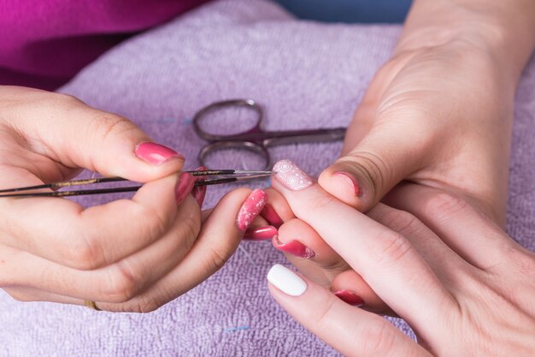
depth reading for the nail scissors @ <255, 133>: 426 mm.
